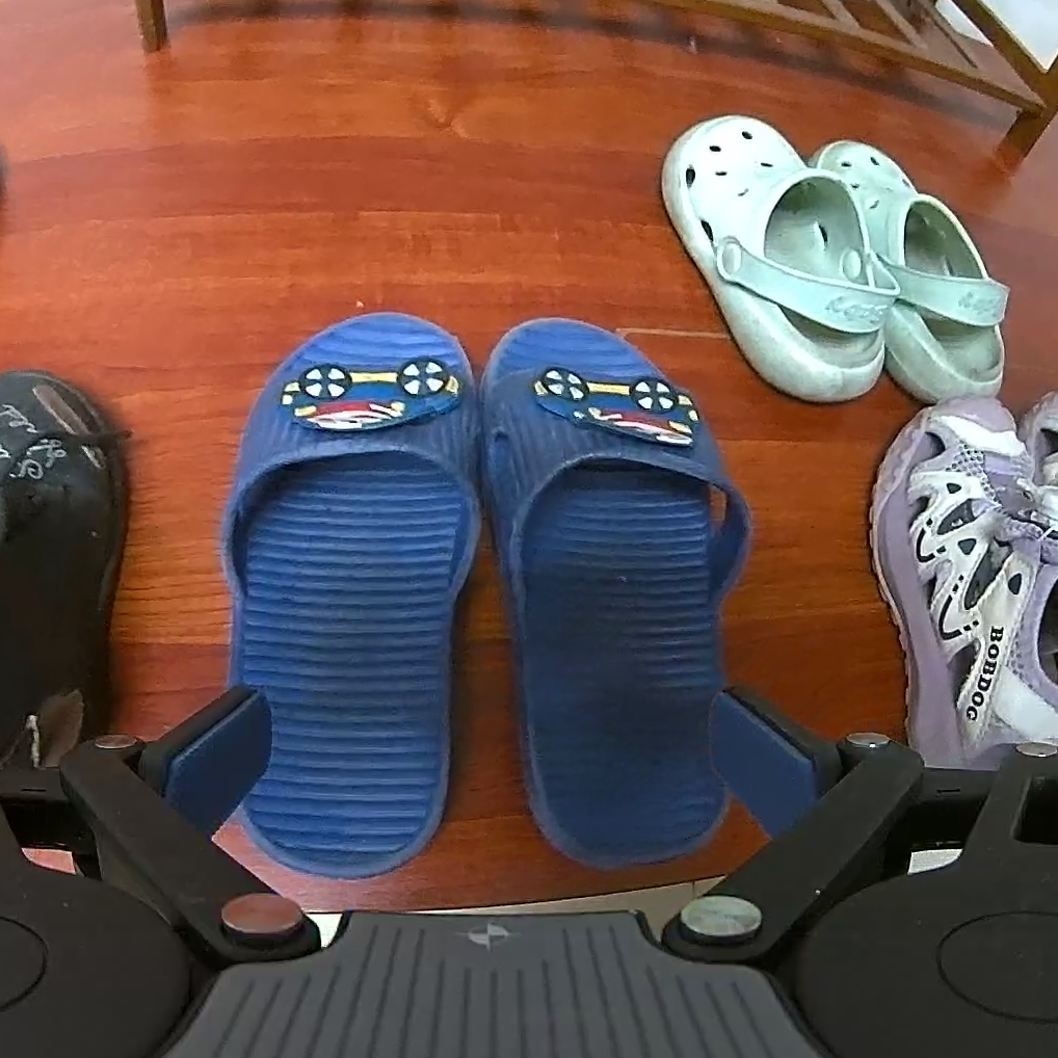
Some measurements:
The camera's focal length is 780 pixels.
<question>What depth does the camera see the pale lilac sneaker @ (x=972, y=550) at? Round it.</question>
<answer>It's 25 cm away.</answer>
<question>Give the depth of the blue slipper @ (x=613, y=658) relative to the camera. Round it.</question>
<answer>It's 24 cm away.</answer>
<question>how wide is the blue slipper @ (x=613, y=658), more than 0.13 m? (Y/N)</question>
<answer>N</answer>
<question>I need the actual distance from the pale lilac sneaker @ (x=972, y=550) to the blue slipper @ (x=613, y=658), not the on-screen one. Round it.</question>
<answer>Straight line: 14 cm.</answer>
